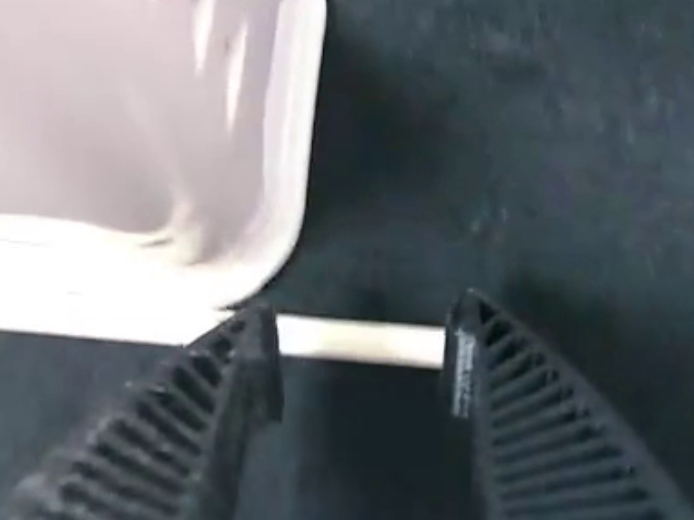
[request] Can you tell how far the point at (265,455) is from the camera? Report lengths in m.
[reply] around 0.134 m
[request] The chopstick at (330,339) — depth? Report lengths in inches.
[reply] around 5.4 in
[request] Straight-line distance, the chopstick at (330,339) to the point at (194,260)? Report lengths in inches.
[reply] around 1.0 in
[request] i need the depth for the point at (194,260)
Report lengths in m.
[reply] around 0.135 m
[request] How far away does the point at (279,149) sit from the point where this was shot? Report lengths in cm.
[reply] around 14.1 cm
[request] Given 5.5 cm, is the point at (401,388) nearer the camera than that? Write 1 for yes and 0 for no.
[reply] 0
